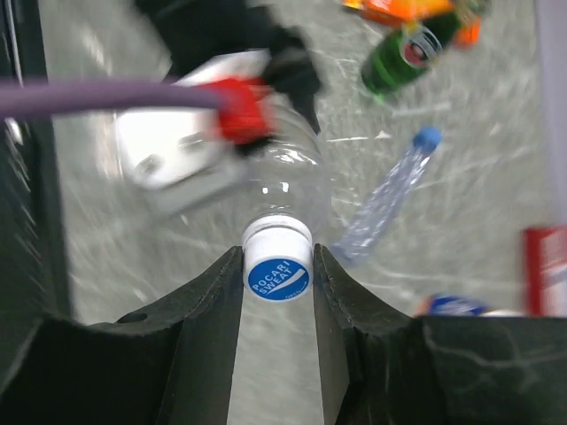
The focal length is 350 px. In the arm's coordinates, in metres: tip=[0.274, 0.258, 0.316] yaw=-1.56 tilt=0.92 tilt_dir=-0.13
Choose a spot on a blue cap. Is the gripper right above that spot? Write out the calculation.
Blue cap: pixel (428, 137)
Where the gripper would land: (277, 253)
Error right in the image ≈ 0.247 m
Error up in the image ≈ 0.130 m
Image right, in the arm's axes = (cos(yaw), sin(yaw)) = (cos(-1.56), sin(-1.56)) = (0.011, -1.000)
Image up, in the arm's axes = (-sin(yaw), cos(yaw)) = (1.000, 0.011)
Move = error right · image right + error up · image up = 0.247 · (0.011, -1.000) + 0.130 · (1.000, 0.011) = (0.133, -0.246) m
New position = tip + move = (0.274, 0.258) + (0.133, -0.246) = (0.407, 0.012) m
Length of the move = √(0.133² + (-0.246)²) = 0.280 m
Lined up (within 0.02 m)? 0.280 ≥ 0.02, so no
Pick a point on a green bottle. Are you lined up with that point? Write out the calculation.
Green bottle: pixel (404, 55)
Where the gripper would land: (277, 253)
Error right in the image ≈ 0.171 m
Error up in the image ≈ 0.202 m
Image right, in the arm's axes = (cos(yaw), sin(yaw)) = (cos(-1.56), sin(-1.56)) = (0.011, -1.000)
Image up, in the arm's axes = (-sin(yaw), cos(yaw)) = (1.000, 0.011)
Move = error right · image right + error up · image up = 0.171 · (0.011, -1.000) + 0.202 · (1.000, 0.011) = (0.204, -0.169) m
New position = tip + move = (0.274, 0.258) + (0.204, -0.169) = (0.478, 0.089) m
Length of the move = √(0.204² + (-0.169)²) = 0.265 m
Lined up (within 0.02 m)? 0.265 ≥ 0.02, so no
